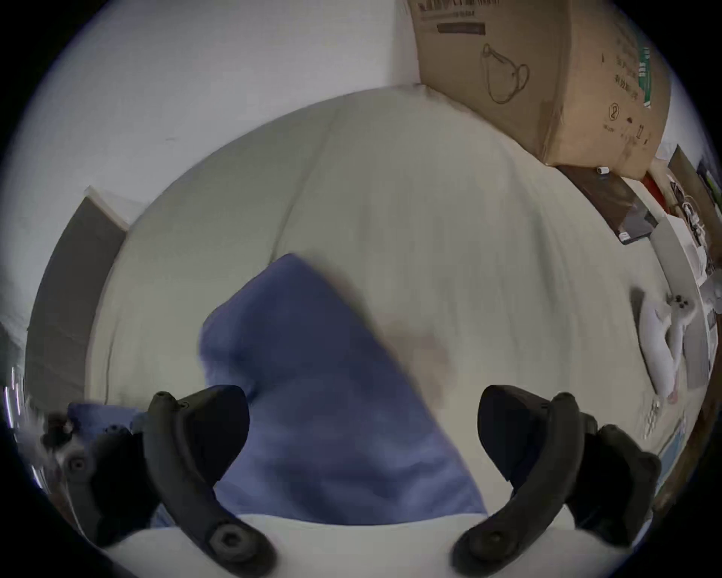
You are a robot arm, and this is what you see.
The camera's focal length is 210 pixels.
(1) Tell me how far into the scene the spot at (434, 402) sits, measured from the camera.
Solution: Approx. 0.124 m.
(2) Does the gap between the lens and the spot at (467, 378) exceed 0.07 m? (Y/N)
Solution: Y.
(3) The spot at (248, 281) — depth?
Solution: Approx. 0.205 m.
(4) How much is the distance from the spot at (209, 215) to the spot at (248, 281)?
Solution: Approx. 0.215 m.
